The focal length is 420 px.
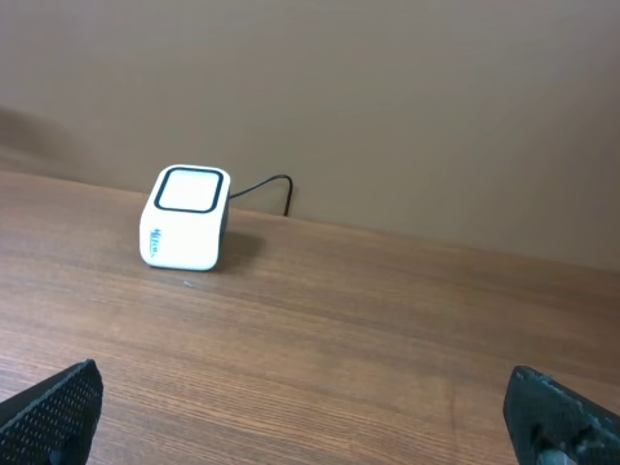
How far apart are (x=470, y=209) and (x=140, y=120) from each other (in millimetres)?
503

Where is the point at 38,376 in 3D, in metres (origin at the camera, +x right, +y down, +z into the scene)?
(-0.211, 0.112, 0.320)

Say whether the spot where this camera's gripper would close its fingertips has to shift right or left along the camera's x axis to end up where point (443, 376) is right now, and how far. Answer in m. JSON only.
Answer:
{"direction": "right", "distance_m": 0.119}

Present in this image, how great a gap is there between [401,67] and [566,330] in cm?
36.2

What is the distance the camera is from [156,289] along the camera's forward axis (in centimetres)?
43.9

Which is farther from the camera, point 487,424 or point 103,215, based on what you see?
point 103,215

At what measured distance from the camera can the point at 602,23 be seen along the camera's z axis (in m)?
0.478

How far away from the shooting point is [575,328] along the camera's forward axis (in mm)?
457

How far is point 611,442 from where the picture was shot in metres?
0.064

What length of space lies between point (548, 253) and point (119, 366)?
0.570 m

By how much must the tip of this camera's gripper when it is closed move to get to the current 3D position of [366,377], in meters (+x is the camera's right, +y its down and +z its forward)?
(0.049, 0.089, 0.261)

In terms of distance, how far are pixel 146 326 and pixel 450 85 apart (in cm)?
45.2

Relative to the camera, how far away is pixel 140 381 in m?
0.327

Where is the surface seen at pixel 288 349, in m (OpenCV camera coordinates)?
(-0.019, 0.106, 0.379)

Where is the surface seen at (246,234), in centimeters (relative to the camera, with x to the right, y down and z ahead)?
(-8.8, 0.3, 57.6)

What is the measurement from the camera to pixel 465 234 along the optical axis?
61.3cm

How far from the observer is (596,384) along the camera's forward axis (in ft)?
1.245

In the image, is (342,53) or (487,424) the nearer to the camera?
(487,424)

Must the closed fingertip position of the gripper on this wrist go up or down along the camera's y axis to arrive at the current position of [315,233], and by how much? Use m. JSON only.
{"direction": "up", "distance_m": 0.034}

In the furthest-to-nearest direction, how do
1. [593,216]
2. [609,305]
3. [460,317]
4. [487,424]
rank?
1. [593,216]
2. [609,305]
3. [460,317]
4. [487,424]

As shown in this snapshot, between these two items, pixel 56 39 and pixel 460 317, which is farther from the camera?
pixel 56 39

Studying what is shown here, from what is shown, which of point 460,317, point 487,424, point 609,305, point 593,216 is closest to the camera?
point 487,424

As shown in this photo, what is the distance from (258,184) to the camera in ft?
2.078

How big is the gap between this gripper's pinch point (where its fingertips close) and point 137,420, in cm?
25.3

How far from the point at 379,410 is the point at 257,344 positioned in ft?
0.395

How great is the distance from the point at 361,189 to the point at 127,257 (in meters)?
0.327

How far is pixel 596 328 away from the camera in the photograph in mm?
462
